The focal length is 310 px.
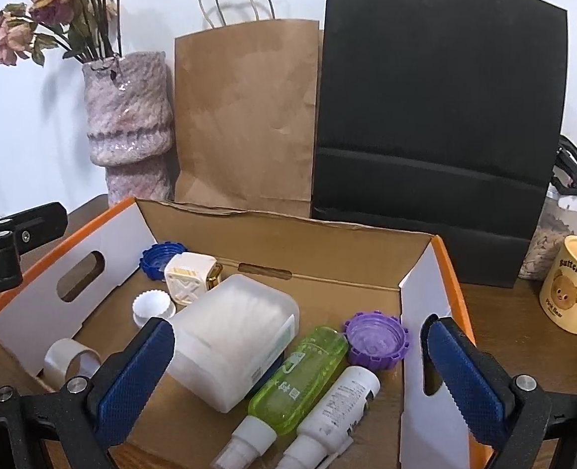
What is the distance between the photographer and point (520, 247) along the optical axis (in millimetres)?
264

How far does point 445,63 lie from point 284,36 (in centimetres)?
17.5

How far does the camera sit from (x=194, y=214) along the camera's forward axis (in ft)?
1.01

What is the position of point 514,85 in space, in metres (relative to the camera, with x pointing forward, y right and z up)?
(0.200, 0.207, 0.138)

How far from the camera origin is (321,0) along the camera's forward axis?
29.5cm

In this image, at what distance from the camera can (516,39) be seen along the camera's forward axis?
17.7cm

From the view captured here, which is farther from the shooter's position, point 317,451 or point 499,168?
point 499,168

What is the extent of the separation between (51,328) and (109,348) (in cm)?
5.7

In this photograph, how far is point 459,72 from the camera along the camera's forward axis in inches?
8.48

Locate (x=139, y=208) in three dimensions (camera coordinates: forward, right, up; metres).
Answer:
(0.321, -0.172, 0.030)

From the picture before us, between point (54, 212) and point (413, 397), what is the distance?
0.24 metres

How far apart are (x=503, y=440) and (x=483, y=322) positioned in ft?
0.81

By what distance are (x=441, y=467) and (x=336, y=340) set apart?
116mm

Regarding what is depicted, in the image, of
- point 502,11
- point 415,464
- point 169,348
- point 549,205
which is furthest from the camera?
point 549,205

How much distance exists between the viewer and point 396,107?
9.81 inches

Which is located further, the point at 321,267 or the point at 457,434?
the point at 321,267

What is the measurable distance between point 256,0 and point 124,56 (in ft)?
0.61

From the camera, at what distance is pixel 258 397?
165 millimetres

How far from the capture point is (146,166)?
0.39m

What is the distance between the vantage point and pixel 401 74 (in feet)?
0.77

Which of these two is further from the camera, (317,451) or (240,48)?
(240,48)

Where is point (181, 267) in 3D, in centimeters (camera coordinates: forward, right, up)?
(25.5, -9.3, -2.9)

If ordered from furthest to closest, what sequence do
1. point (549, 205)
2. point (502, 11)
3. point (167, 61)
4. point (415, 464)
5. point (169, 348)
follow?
1. point (167, 61)
2. point (549, 205)
3. point (502, 11)
4. point (415, 464)
5. point (169, 348)
